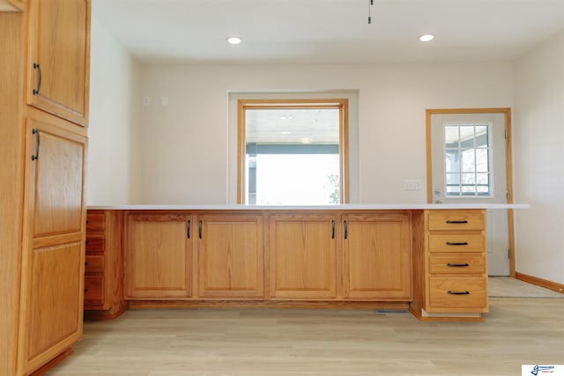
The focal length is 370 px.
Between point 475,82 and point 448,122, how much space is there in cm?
56

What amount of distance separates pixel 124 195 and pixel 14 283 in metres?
2.36

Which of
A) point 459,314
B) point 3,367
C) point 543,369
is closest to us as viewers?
point 3,367

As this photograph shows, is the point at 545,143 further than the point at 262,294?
Yes

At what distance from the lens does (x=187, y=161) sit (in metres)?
4.33

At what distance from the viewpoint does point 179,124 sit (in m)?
4.35

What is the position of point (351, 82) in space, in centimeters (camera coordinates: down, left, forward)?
(-123, -81, 436)

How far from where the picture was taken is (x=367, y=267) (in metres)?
2.86

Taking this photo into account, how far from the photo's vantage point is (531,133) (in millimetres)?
4012

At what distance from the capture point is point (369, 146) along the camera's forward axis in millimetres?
4316

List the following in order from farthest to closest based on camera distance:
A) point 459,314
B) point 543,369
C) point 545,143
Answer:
point 545,143
point 459,314
point 543,369

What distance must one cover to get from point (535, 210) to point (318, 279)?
2.67 m

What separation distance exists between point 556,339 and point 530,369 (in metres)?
0.62

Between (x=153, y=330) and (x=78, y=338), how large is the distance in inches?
19.6

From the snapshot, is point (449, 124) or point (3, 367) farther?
point (449, 124)

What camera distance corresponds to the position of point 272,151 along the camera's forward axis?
31.5 ft

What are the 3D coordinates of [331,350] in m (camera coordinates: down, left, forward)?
(0.94, -0.29, 2.15)

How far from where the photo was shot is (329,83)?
4363 millimetres

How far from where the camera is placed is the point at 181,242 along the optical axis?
2908 mm

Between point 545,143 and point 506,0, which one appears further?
point 545,143

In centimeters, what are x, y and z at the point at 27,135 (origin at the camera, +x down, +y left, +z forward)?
(-23, 112, 165)

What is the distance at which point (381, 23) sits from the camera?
3.40m

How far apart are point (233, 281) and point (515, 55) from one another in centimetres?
388
